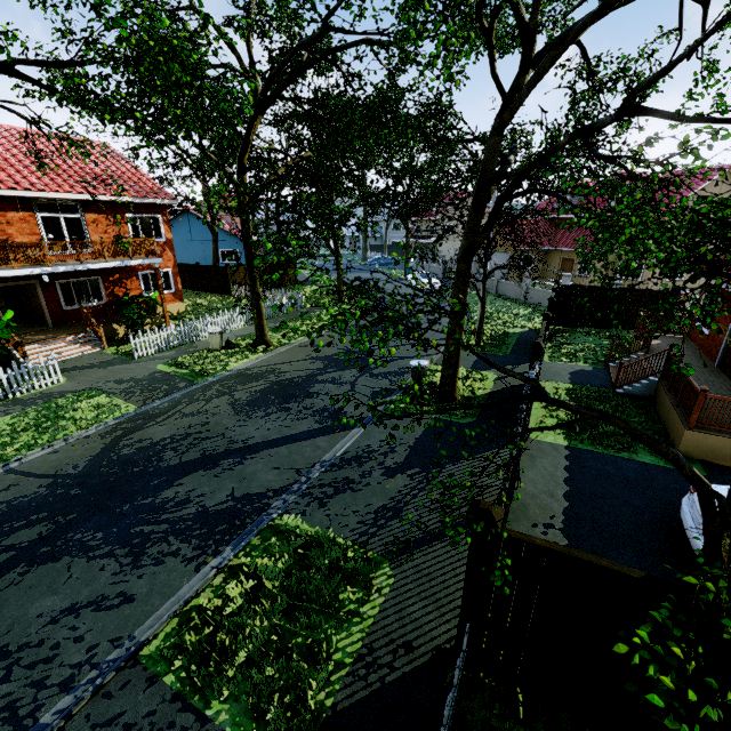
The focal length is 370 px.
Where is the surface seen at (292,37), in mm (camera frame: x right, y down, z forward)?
(-2860, -12950, 14414)

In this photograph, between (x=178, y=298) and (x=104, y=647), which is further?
(x=178, y=298)

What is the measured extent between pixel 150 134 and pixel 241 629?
34.1ft

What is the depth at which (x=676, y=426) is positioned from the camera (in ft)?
31.1

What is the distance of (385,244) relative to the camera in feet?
206

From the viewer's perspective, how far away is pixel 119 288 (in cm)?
1983

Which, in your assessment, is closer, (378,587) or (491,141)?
(378,587)

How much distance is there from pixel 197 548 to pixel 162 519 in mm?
1240

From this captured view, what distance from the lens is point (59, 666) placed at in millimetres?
4992

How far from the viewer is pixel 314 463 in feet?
30.5

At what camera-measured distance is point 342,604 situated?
570 centimetres

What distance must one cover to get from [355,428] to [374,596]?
5353 millimetres

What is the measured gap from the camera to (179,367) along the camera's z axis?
597 inches

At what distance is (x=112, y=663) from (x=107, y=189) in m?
20.8

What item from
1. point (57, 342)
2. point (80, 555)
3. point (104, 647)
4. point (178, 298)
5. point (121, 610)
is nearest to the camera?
point (104, 647)

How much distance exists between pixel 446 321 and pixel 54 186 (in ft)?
67.6

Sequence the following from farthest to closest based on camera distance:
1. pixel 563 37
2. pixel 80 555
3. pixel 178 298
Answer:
pixel 178 298 → pixel 563 37 → pixel 80 555

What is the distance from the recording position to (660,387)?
1137 centimetres

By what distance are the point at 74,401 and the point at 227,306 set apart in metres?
14.2

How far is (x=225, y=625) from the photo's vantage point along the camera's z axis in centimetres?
547

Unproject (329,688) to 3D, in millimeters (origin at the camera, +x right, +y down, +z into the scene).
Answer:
(-459, 4117, 4664)

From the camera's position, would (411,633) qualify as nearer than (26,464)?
Yes

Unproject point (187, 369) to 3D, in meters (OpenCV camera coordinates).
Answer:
(-7.28, 0.16, 14.98)
